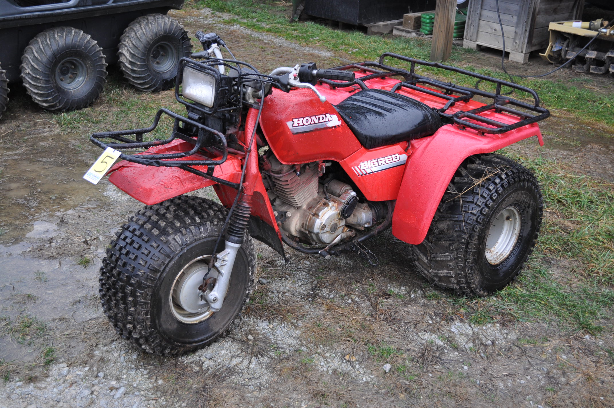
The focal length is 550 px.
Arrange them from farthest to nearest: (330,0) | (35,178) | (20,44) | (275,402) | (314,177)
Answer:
(330,0)
(20,44)
(35,178)
(314,177)
(275,402)

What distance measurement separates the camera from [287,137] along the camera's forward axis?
8.86 feet

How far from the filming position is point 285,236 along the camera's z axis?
3.06m

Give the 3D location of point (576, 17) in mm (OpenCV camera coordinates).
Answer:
(4368, -3021, 8898)

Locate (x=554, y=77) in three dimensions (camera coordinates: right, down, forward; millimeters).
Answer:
(3528, -1798, 7820)

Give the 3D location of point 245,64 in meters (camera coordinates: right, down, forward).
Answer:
(-0.29, -0.66, 2.58)

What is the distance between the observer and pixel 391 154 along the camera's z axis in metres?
3.13

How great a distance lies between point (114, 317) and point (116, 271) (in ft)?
0.82

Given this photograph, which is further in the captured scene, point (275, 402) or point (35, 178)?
point (35, 178)

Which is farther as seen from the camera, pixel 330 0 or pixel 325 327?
pixel 330 0

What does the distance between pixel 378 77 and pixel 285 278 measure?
164 centimetres

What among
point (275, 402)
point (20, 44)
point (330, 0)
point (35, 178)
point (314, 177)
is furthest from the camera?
point (330, 0)

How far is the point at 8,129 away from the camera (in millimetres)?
5785

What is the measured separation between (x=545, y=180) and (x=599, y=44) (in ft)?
14.3

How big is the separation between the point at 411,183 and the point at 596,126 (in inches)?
164

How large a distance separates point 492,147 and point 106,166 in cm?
202

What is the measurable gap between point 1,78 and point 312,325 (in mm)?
4449

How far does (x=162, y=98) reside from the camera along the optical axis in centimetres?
673

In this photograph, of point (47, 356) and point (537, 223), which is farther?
point (537, 223)

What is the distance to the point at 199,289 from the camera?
272 cm

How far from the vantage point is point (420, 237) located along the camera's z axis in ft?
10.0

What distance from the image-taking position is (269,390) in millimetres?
2664

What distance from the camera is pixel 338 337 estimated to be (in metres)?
3.03
